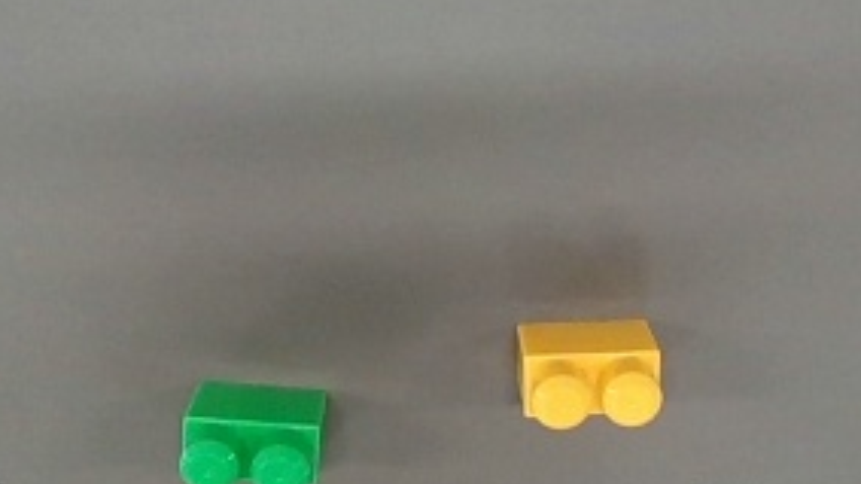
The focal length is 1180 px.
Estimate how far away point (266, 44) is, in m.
0.539
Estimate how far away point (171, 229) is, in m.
0.556
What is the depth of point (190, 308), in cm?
56.4
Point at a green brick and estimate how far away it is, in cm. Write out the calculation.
Position in the image: (250, 433)
Opposite edges: (183, 434), (322, 445)
Size in the image = sqrt((322 - 183)^2 + (445 - 434)^2) = 139 px
Actual size ≈ 6.3 cm
Depth = focal length * actual size / size in the image = 1180 * 6.3 / 139 = 53.5 cm
